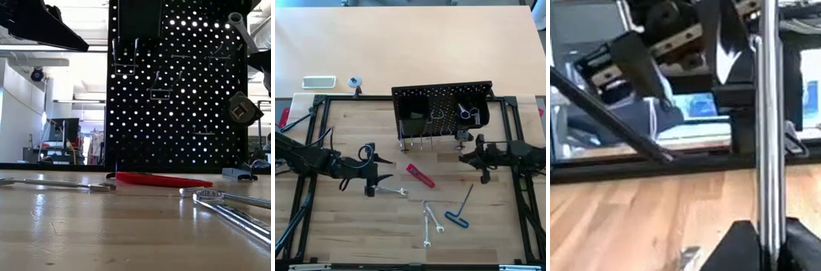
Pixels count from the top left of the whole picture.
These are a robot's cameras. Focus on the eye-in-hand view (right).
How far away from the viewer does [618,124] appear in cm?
72.0

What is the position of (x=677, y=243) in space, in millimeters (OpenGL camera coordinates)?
(-8, -121, -508)

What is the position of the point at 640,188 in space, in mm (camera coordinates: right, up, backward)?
(-65, -80, -692)

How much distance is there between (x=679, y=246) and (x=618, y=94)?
0.184 meters

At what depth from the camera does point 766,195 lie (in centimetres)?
9.6

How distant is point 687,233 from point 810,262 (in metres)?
0.463

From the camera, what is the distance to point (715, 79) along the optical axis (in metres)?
0.348

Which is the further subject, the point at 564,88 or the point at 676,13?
the point at 564,88

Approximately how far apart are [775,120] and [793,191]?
21.00 inches

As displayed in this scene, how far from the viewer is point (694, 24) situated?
0.398 metres

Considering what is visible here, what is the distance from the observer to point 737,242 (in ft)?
0.295

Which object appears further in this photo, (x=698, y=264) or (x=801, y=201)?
(x=801, y=201)

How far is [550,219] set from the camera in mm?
620

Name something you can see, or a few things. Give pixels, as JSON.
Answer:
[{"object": "slim silver wrench", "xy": [762, 77]}]

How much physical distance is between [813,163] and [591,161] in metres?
0.366

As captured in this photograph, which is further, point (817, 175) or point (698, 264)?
point (817, 175)

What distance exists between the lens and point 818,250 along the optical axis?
84mm

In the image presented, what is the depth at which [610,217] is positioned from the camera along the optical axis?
601mm
